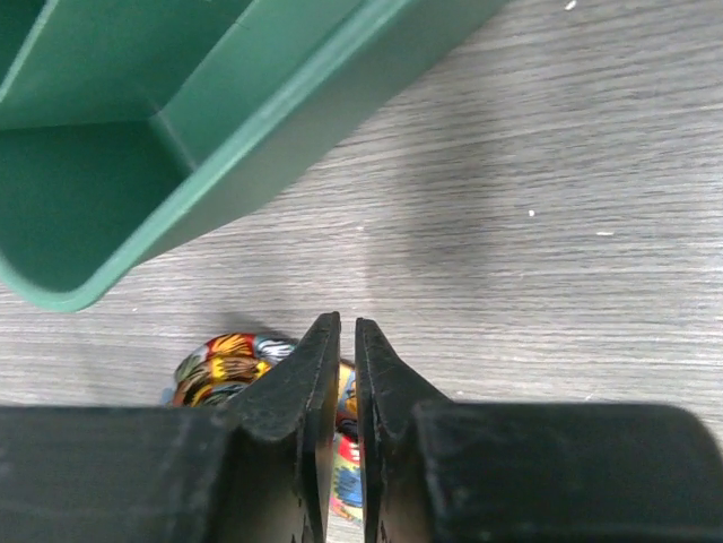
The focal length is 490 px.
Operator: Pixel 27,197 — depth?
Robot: 5.5 in
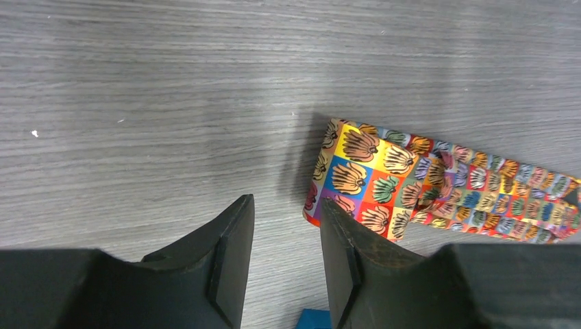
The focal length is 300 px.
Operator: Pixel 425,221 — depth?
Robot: 9.2 in
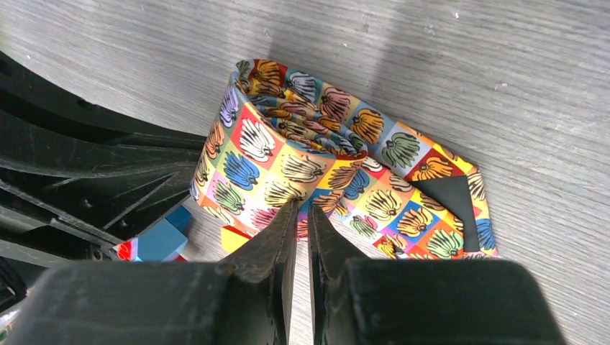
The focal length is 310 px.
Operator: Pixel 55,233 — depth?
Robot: 6.1 in
